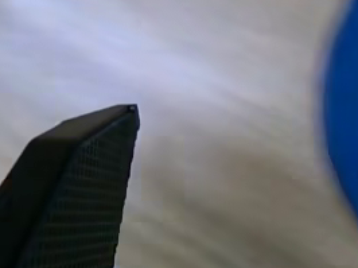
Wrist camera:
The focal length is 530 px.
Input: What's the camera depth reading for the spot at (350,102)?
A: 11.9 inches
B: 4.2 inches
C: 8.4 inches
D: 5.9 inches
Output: D
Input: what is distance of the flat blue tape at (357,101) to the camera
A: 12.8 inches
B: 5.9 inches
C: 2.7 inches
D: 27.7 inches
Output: B
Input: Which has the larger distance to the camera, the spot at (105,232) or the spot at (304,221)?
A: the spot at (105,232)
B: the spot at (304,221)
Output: B
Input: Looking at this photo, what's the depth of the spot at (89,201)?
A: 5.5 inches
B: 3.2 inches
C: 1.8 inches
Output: B
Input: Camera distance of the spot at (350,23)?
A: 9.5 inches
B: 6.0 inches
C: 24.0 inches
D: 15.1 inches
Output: B
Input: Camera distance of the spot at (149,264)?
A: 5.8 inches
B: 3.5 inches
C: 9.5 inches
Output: A
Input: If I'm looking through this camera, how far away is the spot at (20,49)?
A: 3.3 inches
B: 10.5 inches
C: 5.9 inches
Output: C
